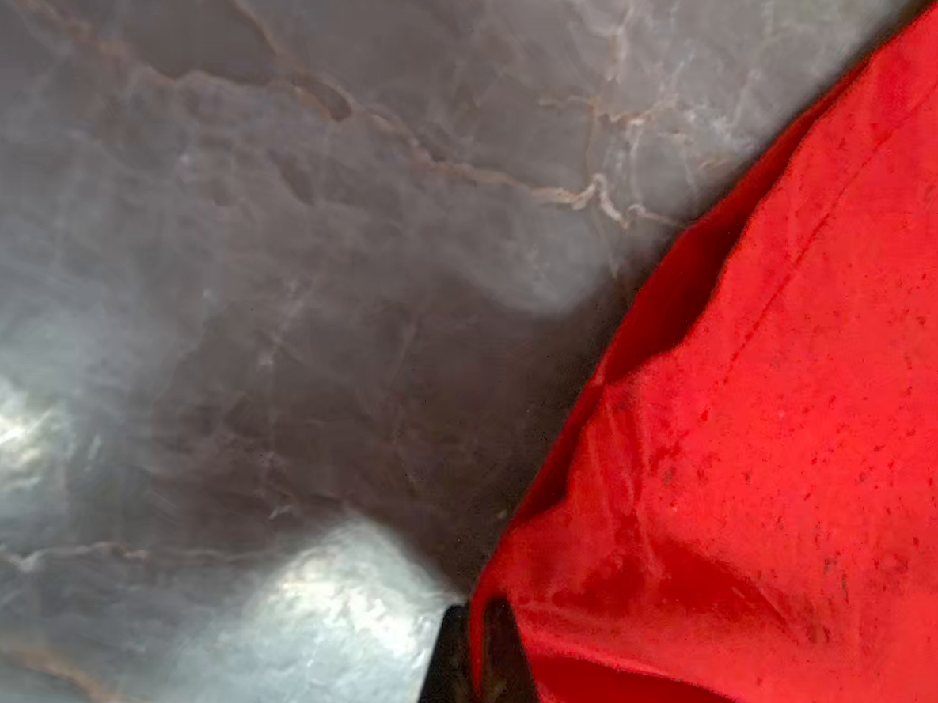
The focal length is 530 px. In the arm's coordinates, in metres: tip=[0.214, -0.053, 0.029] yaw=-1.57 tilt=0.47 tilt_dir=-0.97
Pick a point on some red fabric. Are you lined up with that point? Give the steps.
Red fabric: pixel (863, 567)
Spot straight below the gripper: (425, 552)
Error right in the image ≈ 0.131 m
Error up in the image ≈ -0.029 m
Image right, in the arm's axes = (cos(yaw), sin(yaw)) = (cos(-1.57), sin(-1.57)) = (0.001, -1.000)
Image up, in the arm's axes = (-sin(yaw), cos(yaw)) = (1.000, 0.001)
Move = error right · image right + error up · image up = 0.131 · (0.001, -1.000) + (-0.029) · (1.000, 0.001) = (-0.029, -0.131) m
Target = tip + move = (0.214, -0.053) + (-0.029, -0.131) = (0.185, -0.184) m
Length of the move = √((-0.029)² + (-0.131)²) = 0.134 m
Lined up (within 0.02 m)? 0.134 ≥ 0.02, so no
